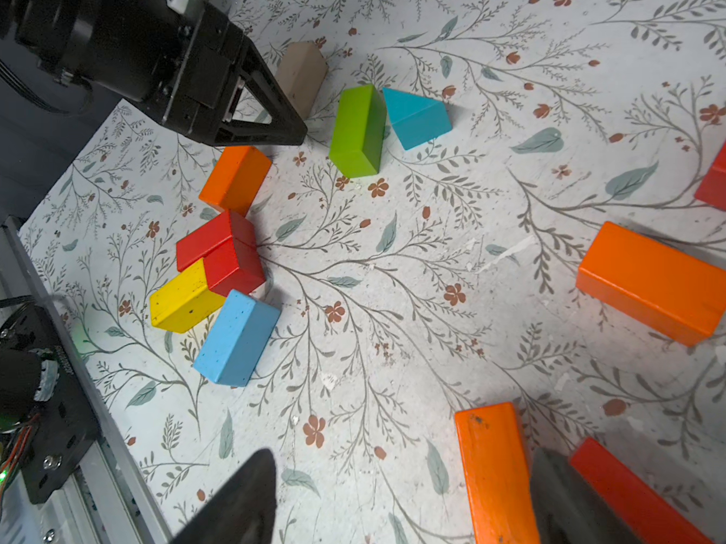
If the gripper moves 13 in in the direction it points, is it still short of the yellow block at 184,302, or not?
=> No
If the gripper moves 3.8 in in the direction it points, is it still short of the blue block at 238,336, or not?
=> Yes
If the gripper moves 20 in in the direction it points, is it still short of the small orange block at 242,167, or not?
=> No
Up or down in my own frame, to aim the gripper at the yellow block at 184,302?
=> down
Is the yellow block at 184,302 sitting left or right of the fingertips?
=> left
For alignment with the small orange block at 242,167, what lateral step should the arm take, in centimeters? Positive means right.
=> -14.6
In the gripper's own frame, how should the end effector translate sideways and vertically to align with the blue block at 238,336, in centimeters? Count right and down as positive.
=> [-11.8, 6.6]
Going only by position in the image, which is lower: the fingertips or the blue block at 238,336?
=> The fingertips
